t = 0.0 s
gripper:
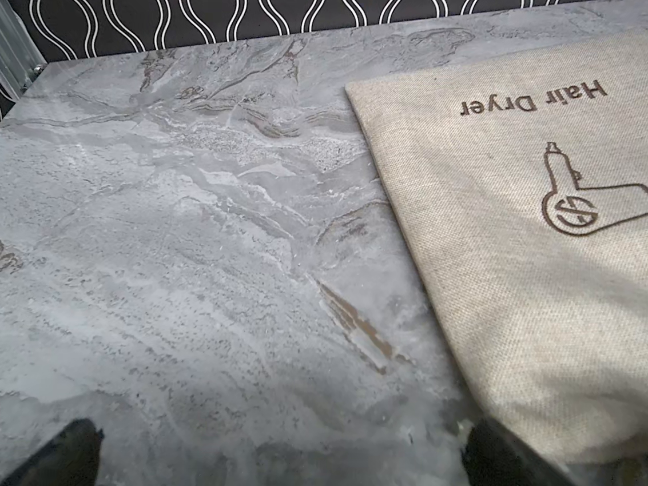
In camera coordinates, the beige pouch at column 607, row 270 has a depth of 19.0 cm.
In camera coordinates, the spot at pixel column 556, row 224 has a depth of 20.6 cm.
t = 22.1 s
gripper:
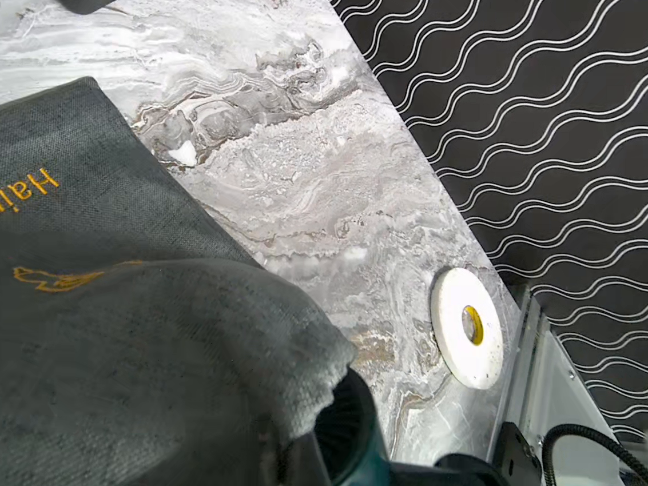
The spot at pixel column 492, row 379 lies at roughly 44.8 cm from the camera.
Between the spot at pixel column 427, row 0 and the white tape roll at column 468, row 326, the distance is 36.3 cm.
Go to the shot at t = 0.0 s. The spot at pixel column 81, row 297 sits 19.5 cm from the camera.
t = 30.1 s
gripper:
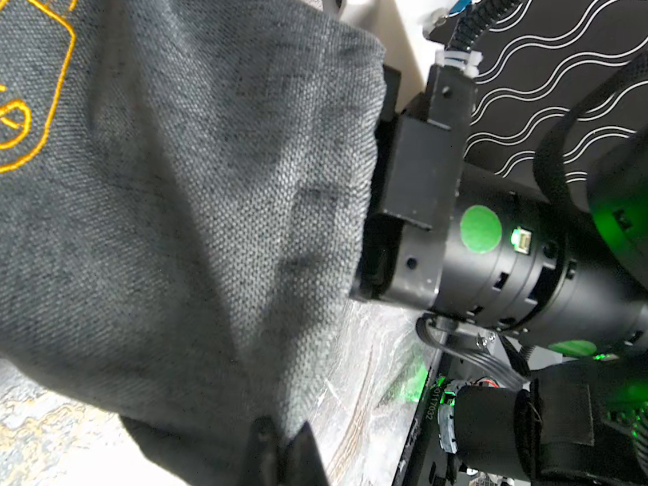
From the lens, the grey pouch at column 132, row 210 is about 10.9 cm away.
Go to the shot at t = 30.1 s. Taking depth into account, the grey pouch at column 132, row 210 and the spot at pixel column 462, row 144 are 10.0 cm apart.
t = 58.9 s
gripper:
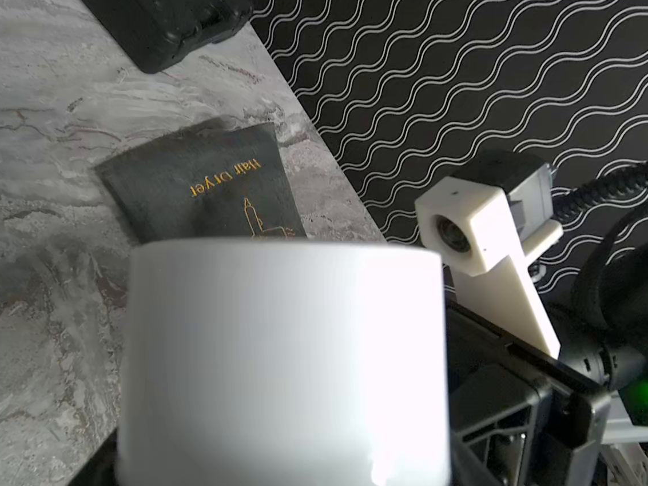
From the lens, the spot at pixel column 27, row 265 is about 26.4 cm away.
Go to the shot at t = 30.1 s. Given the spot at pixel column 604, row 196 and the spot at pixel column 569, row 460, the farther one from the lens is the spot at pixel column 569, row 460.
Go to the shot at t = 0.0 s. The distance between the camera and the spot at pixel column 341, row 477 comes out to 14.4 cm.
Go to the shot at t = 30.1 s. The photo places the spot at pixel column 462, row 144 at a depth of 11.7 cm.
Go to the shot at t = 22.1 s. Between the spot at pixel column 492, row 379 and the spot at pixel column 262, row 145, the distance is 34.5 cm.
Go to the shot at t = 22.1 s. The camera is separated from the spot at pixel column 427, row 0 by 46.6 cm.
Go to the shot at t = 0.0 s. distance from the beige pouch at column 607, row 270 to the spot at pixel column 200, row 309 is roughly 19.2 cm
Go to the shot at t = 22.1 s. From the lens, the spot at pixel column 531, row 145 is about 49.0 cm away.
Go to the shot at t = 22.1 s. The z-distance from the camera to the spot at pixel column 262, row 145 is 32.6 cm.
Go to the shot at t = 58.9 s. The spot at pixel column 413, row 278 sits 7.1 cm from the camera.
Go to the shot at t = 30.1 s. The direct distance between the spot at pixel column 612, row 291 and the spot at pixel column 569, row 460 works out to 18.8 cm.
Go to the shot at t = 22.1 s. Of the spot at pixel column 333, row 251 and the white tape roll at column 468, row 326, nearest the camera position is the spot at pixel column 333, row 251.
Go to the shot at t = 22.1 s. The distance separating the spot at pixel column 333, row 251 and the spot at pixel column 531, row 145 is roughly 30.4 cm.
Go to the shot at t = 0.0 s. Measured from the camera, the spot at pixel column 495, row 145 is 24.6 cm away.
